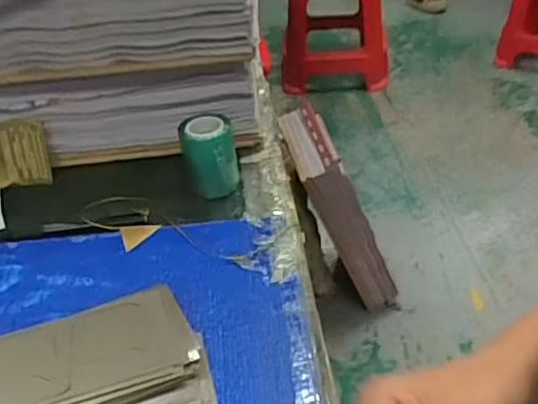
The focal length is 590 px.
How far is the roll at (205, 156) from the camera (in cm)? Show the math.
Edges: (202, 113), (217, 199)
Physical size ≈ 8.2 cm
Apparent size = √((217 - 202)² + (199 - 113)²) = 87 px
Depth = focal length × physical size / apparent size = 590 × 8.2 / 87 = 55.6 cm
